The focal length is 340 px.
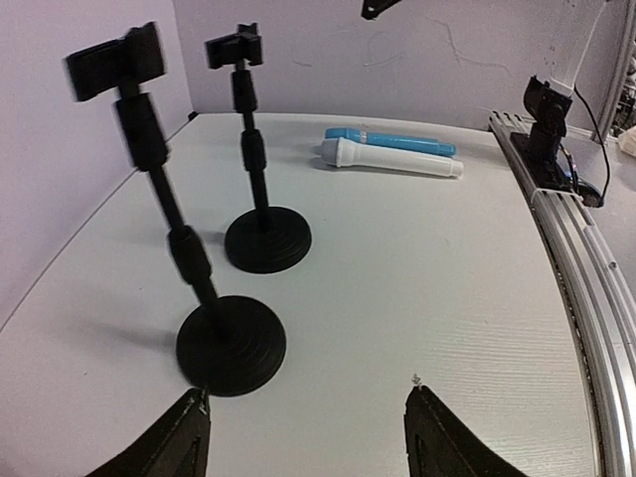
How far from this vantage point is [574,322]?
29.9 centimetres

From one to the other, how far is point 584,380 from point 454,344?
0.516ft

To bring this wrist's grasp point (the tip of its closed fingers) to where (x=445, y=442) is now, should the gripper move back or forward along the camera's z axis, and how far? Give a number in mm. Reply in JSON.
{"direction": "back", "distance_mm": 30}

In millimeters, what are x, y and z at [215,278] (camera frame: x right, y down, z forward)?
(-110, 54, 387)

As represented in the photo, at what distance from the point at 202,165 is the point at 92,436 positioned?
18.66 inches

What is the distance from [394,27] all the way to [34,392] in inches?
33.59

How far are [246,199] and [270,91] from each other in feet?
1.267

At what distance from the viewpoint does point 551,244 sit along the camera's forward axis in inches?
15.43

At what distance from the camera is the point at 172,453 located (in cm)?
6.3

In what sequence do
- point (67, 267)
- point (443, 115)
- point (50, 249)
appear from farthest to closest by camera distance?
1. point (443, 115)
2. point (50, 249)
3. point (67, 267)

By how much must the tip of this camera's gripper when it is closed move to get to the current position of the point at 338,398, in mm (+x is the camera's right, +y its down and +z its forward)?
(26, 93, 180)

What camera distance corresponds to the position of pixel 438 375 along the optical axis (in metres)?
0.280

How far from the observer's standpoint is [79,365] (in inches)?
11.63

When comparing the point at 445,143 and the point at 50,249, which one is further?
the point at 445,143

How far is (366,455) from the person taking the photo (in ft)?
0.760

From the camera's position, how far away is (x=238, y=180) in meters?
0.543

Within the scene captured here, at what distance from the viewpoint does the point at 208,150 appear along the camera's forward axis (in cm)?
63.6

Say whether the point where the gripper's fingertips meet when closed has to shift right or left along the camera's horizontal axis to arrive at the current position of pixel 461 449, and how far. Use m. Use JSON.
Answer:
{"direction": "right", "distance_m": 0.034}

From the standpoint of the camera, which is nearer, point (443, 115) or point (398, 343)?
point (398, 343)

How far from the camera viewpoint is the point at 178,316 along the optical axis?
0.346 m

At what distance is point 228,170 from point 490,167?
468 mm

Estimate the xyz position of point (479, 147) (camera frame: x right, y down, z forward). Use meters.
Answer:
(0.338, -0.169, 0.598)

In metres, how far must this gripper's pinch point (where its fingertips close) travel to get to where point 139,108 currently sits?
0.160

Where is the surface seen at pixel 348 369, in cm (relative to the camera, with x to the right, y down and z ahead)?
(3.7, 12.6, 29.4)

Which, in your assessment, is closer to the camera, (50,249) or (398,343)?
(398,343)

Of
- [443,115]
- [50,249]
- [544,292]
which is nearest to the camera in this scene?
[544,292]

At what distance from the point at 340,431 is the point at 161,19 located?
83.1 cm
